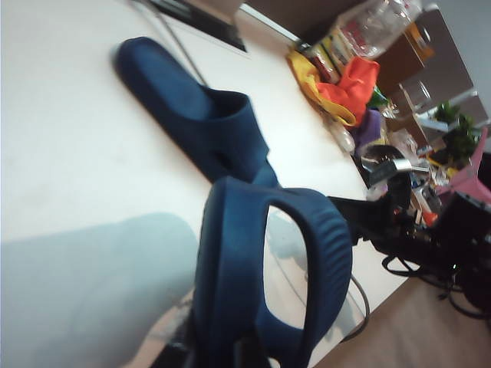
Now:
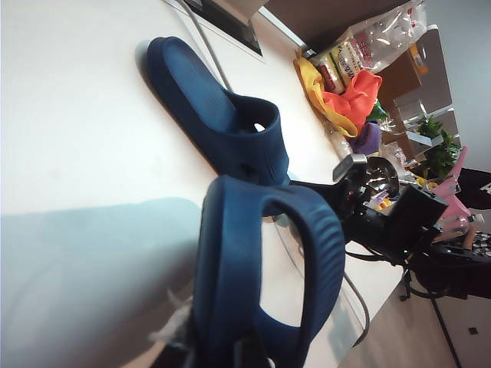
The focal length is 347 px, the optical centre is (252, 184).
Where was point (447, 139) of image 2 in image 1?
[467, 124]
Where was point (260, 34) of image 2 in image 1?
[245, 31]
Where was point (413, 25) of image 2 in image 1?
[406, 7]
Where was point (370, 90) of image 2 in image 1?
[367, 77]
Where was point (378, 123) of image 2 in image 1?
[380, 110]
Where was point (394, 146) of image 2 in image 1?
[404, 133]
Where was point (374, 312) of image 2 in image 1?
[379, 301]
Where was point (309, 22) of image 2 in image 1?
[298, 15]
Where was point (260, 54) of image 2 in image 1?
[244, 50]
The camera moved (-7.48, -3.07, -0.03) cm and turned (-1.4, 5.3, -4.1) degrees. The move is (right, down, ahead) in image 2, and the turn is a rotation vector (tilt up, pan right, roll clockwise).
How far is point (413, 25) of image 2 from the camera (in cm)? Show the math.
Match in image 1: (406, 7)
Lens distortion: small
With the camera's turn undone = (406, 7) rotated by (1.4, -5.3, 4.1) degrees = (383, 13)
Shift in x = 383 - 413 = -30 px
Pixels from centre = 383 - 252 = 131 px
Depth = (focal length * move right - pixels from centre * move ahead) / shift = (347 * (-7.48) - 131 * (-0.03)) / (-30) = (-2595.56 - (-3.93)) / (-30) = -2591.63 / (-30) = 86.4 cm
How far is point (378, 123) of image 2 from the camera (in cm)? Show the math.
Match in image 1: (380, 110)
Lens distortion: small
With the camera's turn undone = (380, 110) rotated by (1.4, -5.3, 4.1) degrees = (350, 111)
Shift in x = 350 - 378 = -28 px
Pixels from centre = 350 - 252 = 98 px
Depth = (focal length * move right - pixels from centre * move ahead) / shift = (347 * (-7.48) - 98 * (-0.03)) / (-28) = (-2595.56 - (-2.94)) / (-28) = -2592.62 / (-28) = 92.6 cm
